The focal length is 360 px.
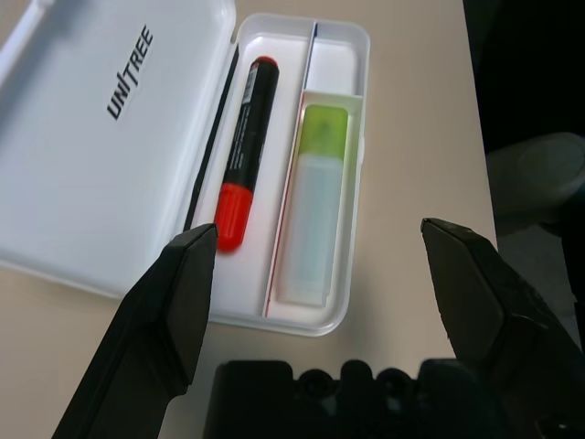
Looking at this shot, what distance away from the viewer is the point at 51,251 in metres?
0.127

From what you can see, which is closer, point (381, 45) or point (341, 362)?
point (341, 362)

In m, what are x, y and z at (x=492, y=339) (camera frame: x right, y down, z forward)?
(0.044, 0.026, 0.079)

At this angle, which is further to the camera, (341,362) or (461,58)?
(461,58)

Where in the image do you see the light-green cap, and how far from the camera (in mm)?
(324, 133), 201 mm

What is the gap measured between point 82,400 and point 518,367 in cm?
8.5

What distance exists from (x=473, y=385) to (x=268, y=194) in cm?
14.9

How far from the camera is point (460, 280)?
3.78 inches

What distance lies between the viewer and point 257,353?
6.50 inches

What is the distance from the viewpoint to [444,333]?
0.564 ft

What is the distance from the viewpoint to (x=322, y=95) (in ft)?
0.721

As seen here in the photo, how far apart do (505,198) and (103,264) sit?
1.242ft

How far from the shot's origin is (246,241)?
0.184m

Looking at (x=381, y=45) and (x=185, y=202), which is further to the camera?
(x=381, y=45)

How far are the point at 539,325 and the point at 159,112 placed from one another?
174 millimetres

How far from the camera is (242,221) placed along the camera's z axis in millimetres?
181

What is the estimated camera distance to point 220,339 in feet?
0.548

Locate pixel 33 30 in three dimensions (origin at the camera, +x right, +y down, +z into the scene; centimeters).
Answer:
(-8.9, -6.6, 12.4)
